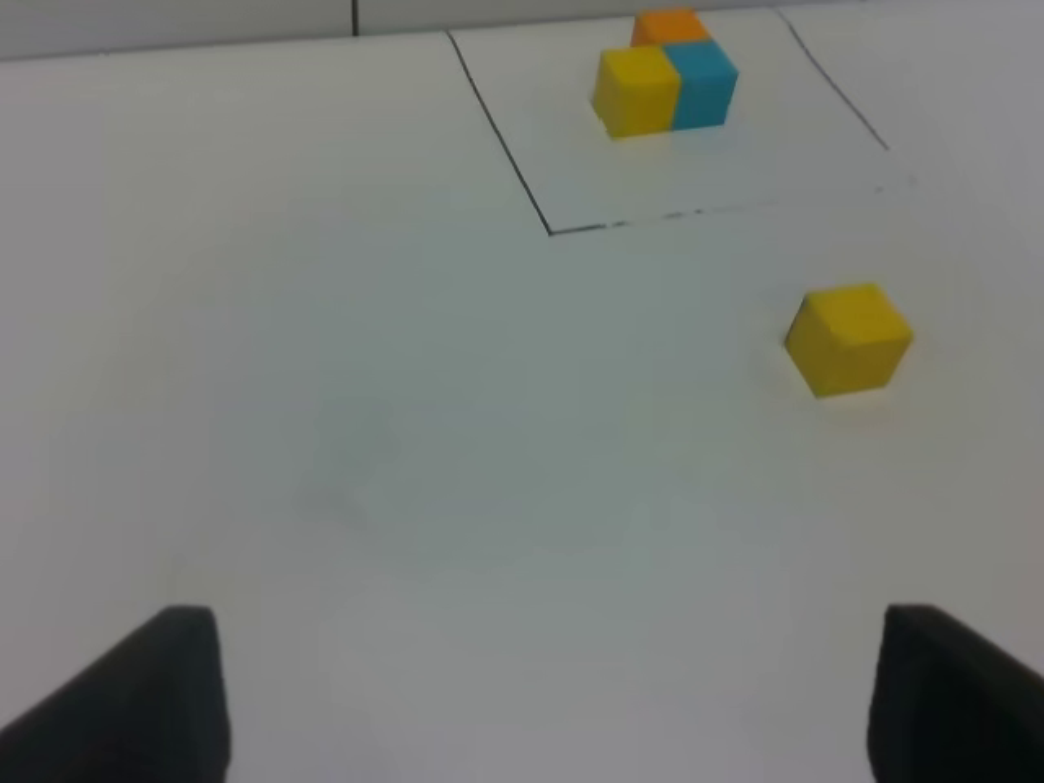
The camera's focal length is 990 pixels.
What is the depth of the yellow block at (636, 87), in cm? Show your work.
Physical size ≈ 5.1 cm
Opposite edges: (632, 47), (641, 133)
Size in the image = √((641 − 632)² + (133 − 47)²) = 86 px
Depth = focal length × physical size ÷ size in the image = 990 × 5.1 ÷ 86 = 58.7 cm
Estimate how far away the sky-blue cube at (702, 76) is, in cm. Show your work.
Physical size ≈ 5.1 cm
Opposite edges: (699, 41), (708, 125)
Size in the image = √((708 − 699)² + (125 − 41)²) = 84 px
Depth = focal length × physical size ÷ size in the image = 990 × 5.1 ÷ 84 = 60.1 cm
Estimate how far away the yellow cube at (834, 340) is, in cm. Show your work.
Physical size ≈ 6.0 cm
Opposite edges: (787, 348), (911, 329)
Size in the image = √((911 − 787)² + (348 − 329)²) = 125 px
Depth = focal length × physical size ÷ size in the image = 990 × 6.0 ÷ 125 = 47.5 cm
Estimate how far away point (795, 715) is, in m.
0.387
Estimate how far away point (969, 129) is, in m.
0.657
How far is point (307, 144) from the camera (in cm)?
59.4
